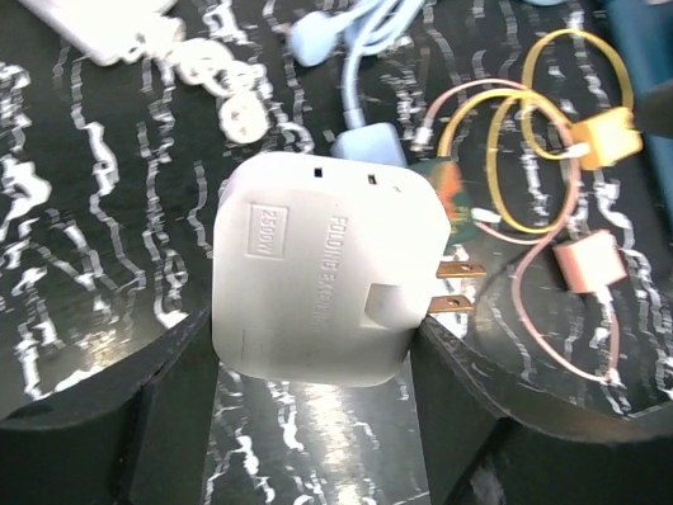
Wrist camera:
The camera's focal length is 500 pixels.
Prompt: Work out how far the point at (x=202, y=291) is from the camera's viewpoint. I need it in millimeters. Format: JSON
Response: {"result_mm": 355}

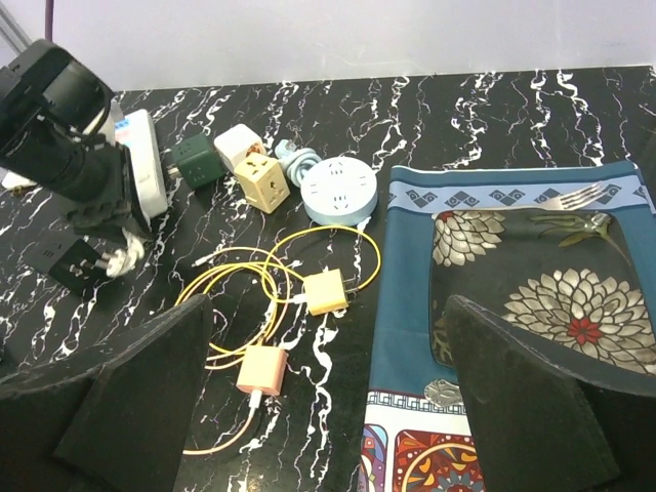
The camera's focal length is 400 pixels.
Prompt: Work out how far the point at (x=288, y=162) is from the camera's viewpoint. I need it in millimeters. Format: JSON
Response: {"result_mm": 553}

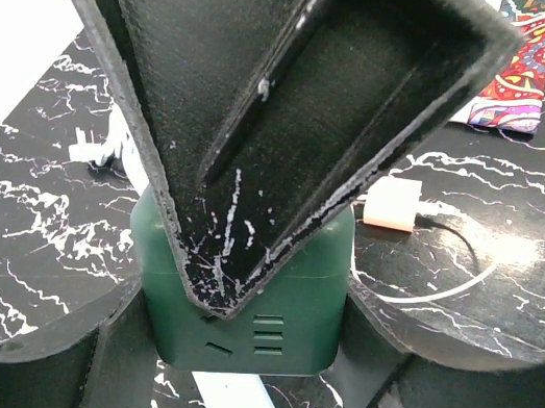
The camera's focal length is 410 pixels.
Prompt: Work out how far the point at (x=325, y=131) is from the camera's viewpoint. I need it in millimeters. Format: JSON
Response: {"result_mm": 72}

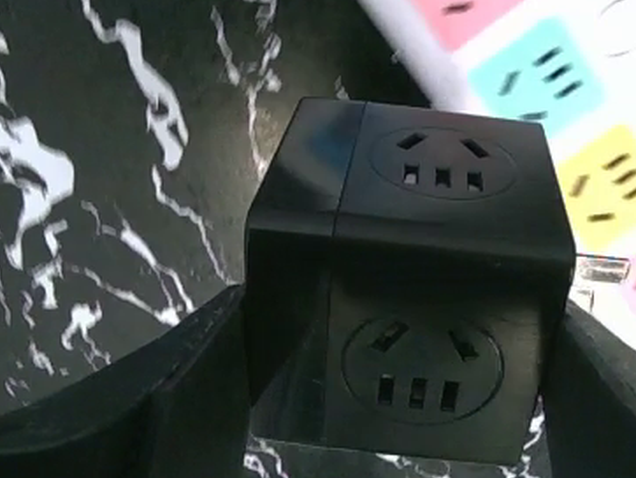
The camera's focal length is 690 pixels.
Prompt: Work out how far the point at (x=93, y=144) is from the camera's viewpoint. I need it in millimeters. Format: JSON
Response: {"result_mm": 262}

